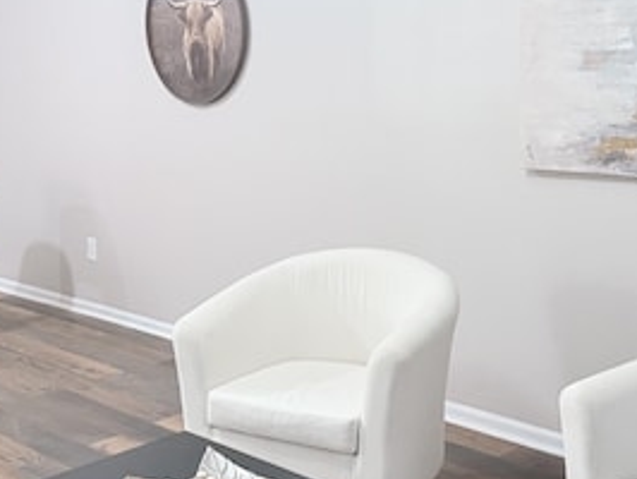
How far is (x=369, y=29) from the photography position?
3.96m

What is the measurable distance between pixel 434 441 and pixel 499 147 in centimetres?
110

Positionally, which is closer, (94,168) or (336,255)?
(336,255)

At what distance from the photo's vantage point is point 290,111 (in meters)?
4.34

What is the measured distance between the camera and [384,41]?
3916 millimetres

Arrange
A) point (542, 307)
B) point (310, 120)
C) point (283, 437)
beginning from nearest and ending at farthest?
point (283, 437), point (542, 307), point (310, 120)

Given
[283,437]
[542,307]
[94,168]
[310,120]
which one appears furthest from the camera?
[94,168]

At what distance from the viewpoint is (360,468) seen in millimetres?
2846

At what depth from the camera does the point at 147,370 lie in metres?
4.62

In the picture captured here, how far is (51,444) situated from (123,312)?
1648mm

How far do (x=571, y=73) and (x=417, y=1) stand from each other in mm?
719

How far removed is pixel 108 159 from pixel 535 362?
2.61 metres

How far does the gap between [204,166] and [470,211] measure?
1511 millimetres

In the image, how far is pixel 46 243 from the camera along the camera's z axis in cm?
583

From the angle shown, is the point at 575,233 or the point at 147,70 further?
the point at 147,70

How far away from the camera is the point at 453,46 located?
3689 millimetres

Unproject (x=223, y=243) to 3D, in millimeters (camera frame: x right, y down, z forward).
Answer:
(-432, 14, 4766)

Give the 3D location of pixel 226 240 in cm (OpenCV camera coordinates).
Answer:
(-42, 0, 475)

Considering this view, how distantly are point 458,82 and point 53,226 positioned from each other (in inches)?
114

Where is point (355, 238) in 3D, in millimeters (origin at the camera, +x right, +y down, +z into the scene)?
(147, -7, 4161)

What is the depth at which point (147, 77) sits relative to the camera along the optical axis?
499 centimetres

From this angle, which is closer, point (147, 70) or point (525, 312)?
point (525, 312)

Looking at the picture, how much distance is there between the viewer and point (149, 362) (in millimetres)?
4730
